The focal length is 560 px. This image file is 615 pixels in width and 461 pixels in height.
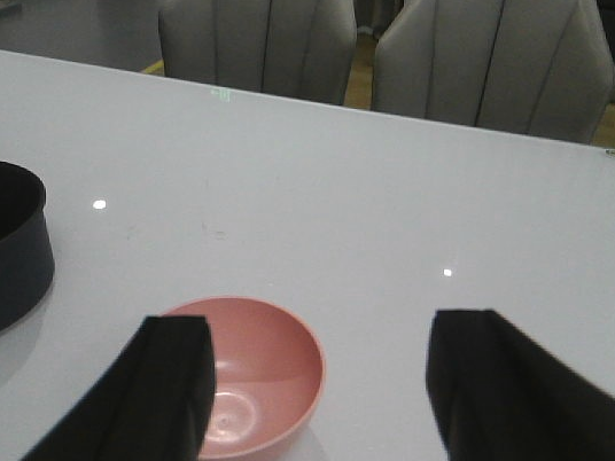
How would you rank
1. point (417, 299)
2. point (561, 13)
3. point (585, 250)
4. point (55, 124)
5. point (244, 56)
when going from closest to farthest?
point (417, 299)
point (585, 250)
point (55, 124)
point (561, 13)
point (244, 56)

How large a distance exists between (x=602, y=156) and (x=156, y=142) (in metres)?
0.623

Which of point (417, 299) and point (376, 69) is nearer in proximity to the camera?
point (417, 299)

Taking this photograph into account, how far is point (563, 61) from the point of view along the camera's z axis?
3.694 ft

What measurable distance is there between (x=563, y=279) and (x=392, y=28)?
0.777 m

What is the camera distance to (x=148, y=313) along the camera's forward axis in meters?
0.488

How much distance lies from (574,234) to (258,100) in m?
0.513

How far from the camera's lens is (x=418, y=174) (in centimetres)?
73.0

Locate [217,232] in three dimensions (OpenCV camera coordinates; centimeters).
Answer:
(-9.5, 0.2, 59.6)

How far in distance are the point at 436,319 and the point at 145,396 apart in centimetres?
5.6

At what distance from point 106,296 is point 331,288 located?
0.201 meters

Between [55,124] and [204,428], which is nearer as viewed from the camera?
[204,428]

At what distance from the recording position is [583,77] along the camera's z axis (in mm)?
1092

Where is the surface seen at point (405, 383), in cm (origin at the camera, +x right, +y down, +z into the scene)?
(7.6, 11.8, 44.4)

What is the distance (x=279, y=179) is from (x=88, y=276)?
26.3cm

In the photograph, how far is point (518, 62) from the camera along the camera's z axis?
1188 mm

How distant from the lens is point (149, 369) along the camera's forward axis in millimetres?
93

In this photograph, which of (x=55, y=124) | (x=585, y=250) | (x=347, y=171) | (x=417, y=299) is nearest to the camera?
(x=417, y=299)

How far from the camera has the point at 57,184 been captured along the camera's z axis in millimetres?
658

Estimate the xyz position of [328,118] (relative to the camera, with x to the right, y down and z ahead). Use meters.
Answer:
(0.033, -0.173, 0.864)

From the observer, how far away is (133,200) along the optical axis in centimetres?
63.6

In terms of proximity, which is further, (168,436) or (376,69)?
(376,69)

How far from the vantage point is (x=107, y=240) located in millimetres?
571
